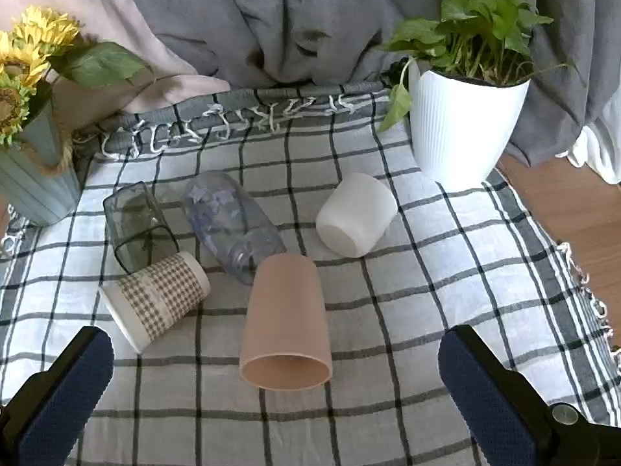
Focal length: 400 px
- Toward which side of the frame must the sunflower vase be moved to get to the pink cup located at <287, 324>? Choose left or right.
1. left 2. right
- 2.
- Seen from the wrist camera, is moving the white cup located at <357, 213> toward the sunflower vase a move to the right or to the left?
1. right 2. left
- 2.
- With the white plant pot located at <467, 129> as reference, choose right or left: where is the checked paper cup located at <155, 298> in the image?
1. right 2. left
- 2.
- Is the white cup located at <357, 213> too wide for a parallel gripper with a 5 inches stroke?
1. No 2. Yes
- 1.
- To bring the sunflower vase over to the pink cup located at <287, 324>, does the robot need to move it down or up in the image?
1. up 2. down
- 2.
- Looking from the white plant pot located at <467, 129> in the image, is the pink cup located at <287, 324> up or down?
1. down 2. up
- 1.
